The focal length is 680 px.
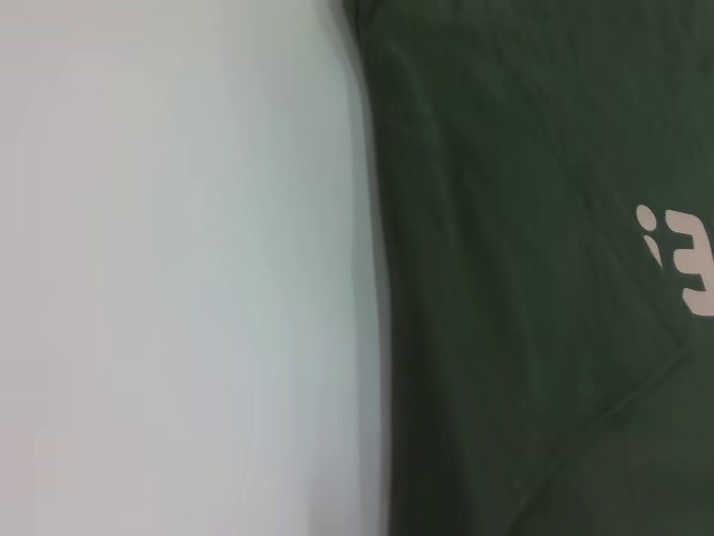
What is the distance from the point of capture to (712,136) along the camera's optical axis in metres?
0.38

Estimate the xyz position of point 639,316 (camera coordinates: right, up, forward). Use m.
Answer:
(0.125, -0.019, 0.297)

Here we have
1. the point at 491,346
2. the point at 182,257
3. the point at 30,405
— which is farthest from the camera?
the point at 491,346

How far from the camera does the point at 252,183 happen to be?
222 millimetres

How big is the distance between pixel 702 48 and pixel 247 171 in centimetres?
31.9

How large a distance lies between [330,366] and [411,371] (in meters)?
0.03

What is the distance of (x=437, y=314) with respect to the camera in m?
0.24

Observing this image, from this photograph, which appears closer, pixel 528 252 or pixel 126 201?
pixel 126 201

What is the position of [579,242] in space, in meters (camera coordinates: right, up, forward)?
(0.099, 0.013, 0.293)

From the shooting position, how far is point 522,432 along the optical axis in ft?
0.80

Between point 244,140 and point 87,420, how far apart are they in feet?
0.33

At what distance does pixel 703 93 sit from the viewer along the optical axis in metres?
0.39

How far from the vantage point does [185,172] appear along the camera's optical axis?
211mm

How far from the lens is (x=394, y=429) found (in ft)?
0.72

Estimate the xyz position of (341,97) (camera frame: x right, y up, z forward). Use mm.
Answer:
(-3, 65, 253)

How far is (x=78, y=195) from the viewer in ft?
0.63

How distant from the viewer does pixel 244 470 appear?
0.19 metres

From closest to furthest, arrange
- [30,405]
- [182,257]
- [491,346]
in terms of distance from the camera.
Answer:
1. [30,405]
2. [182,257]
3. [491,346]

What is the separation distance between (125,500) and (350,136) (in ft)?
0.47

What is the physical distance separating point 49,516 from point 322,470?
7.5 centimetres

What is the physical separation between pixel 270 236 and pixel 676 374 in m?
0.19

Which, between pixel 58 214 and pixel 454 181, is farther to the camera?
pixel 454 181

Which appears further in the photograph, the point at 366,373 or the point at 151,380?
the point at 366,373
